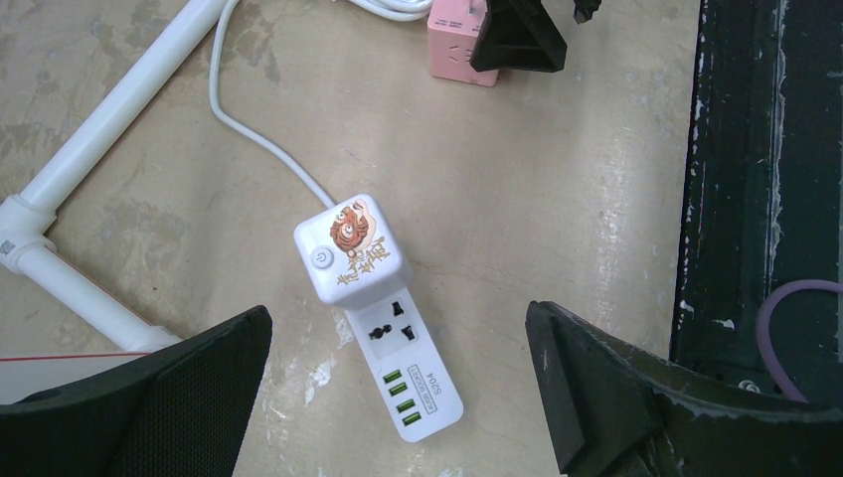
Q1. Work out how far the gripper fingertips are from the white power strip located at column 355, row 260.
(A) 24 cm
(B) 11 cm
A1. (B) 11 cm

Q2. pointing line of jaws within 1.2 cm of the plug located at column 454, row 20
(A) No
(B) Yes
A2. (A) No

Q3. How far must the end effector move forward until its tips are level with the plug located at column 454, row 20?
(A) 9 cm
(B) 15 cm
(C) 26 cm
A3. (C) 26 cm

